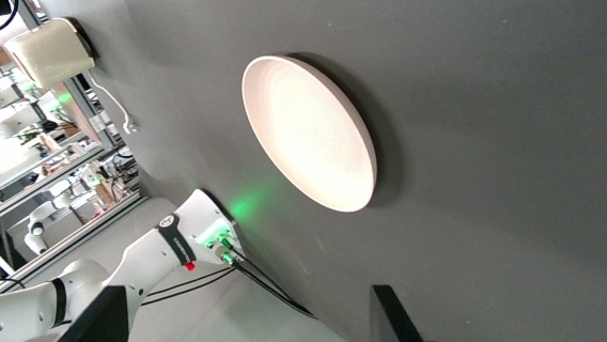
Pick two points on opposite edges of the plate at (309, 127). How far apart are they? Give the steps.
True size ≈ 18.8 cm
Edges: (252, 62), (369, 199)
Size in pixels = sqrt((369 - 252)^2 + (199 - 62)^2) = 180 px
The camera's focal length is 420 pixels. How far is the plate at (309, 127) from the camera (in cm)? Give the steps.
Distance from the camera = focal length * true size / size in pixels = 420 * 18.8 / 180 = 43.9 cm
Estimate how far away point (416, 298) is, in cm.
50.9
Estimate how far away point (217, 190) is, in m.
0.913
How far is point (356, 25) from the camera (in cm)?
33.3
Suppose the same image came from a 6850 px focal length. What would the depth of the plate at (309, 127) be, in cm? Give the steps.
Distance from the camera = focal length * true size / size in pixels = 6850 * 18.8 / 180 = 715.4 cm
